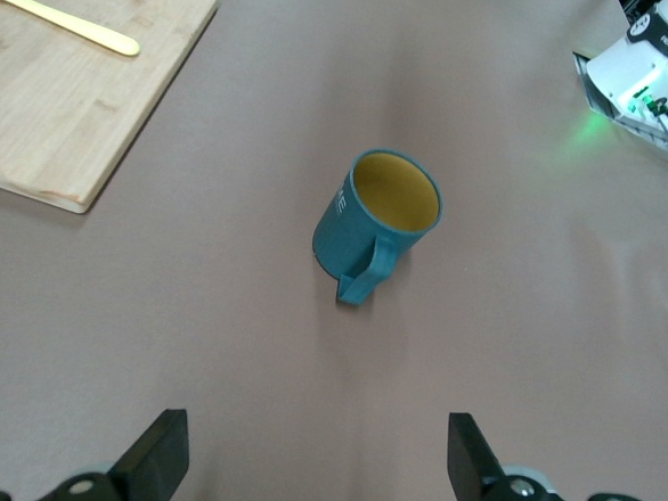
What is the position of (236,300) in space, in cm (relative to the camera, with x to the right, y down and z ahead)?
(-7.7, 3.9, 35.3)

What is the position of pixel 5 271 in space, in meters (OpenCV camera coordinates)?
(-0.221, 0.014, 0.302)

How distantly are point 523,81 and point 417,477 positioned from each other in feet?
2.198

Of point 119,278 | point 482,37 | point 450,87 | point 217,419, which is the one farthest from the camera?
point 482,37

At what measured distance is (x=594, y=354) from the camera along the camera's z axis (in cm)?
47.2

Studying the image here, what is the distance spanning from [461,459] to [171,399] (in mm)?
229

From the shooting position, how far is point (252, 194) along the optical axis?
41.1cm

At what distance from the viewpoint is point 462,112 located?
24.30 inches

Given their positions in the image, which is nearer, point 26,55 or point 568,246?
point 26,55

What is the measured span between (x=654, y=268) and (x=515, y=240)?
253 millimetres

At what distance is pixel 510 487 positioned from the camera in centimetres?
10.3

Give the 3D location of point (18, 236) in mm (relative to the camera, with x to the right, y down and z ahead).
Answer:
(-222, -10, 316)

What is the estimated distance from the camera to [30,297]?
0.300 metres

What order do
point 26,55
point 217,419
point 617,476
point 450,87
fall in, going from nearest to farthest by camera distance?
point 217,419 → point 26,55 → point 617,476 → point 450,87

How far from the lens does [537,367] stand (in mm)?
433

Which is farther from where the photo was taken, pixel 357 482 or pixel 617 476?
pixel 617 476

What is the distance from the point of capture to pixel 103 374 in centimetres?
29.2

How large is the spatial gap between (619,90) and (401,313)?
0.703 m

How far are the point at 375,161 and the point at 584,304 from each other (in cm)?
32.7

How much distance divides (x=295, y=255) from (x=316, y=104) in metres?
0.207

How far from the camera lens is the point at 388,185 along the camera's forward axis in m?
0.385

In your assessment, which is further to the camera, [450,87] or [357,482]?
[450,87]

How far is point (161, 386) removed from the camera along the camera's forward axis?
0.301m
